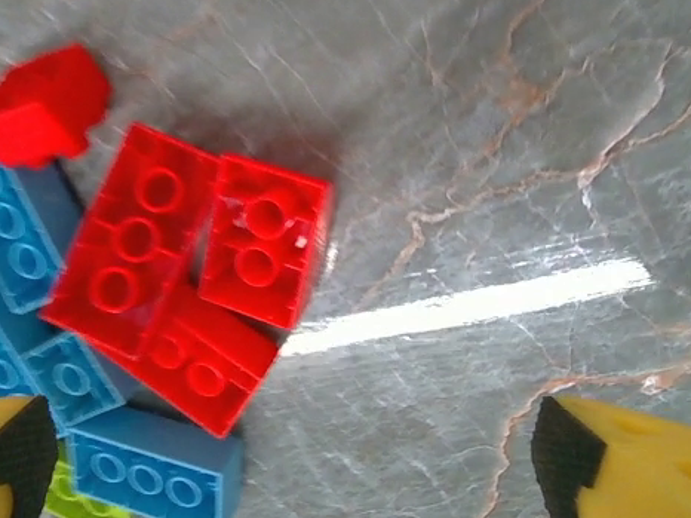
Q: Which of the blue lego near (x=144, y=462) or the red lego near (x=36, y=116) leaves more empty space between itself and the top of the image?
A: the blue lego
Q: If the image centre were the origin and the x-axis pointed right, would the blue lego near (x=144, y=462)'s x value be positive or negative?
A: negative
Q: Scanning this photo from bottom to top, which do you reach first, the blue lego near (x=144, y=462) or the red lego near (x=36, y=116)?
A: the blue lego
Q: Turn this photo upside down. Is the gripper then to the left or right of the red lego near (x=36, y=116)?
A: left
